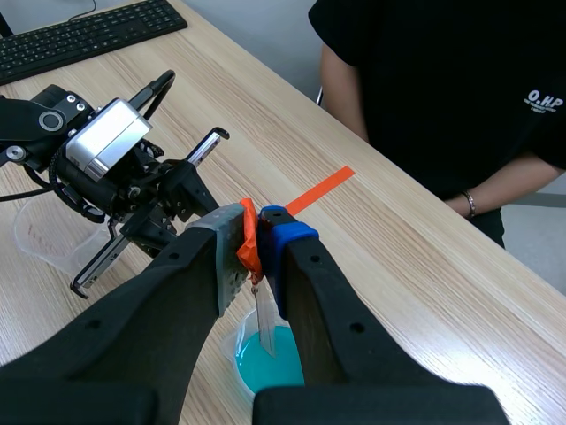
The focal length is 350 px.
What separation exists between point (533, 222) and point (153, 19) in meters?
1.522

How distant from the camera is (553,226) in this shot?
1395mm

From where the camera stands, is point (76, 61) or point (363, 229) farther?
point (76, 61)

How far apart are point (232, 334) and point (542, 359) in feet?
1.195

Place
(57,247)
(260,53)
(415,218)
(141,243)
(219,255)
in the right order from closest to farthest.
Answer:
(219,255) → (141,243) → (57,247) → (415,218) → (260,53)

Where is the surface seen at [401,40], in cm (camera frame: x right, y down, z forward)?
(18.2, -27.4, 55.1)

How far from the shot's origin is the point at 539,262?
4.259ft

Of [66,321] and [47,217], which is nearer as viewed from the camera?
[66,321]

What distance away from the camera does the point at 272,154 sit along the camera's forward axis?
0.549m

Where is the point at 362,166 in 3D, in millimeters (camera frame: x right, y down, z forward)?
(116, -71, 547)

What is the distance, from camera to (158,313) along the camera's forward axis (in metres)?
0.075

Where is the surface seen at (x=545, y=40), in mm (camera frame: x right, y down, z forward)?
(345, -229, 458)

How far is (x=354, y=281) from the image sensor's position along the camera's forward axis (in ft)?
1.441

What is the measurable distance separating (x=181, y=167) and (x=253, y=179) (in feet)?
0.840

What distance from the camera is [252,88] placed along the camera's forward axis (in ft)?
2.082

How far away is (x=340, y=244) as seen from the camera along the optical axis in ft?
1.532

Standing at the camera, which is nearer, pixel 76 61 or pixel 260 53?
pixel 76 61

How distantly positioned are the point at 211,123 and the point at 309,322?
54.3 centimetres

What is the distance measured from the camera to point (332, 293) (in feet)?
0.250

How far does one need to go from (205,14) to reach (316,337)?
93.2 centimetres

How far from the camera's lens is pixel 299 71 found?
3.113 ft

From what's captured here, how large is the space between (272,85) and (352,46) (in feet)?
0.542

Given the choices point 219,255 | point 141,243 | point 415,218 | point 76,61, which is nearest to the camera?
point 219,255
